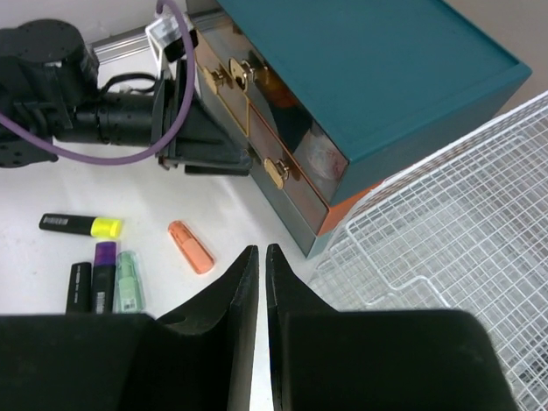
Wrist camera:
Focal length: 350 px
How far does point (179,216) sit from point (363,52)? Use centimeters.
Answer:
31.7
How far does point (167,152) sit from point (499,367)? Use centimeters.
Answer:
32.7
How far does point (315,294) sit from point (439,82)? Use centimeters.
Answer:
30.4
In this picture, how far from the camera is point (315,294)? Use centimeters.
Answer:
9.0
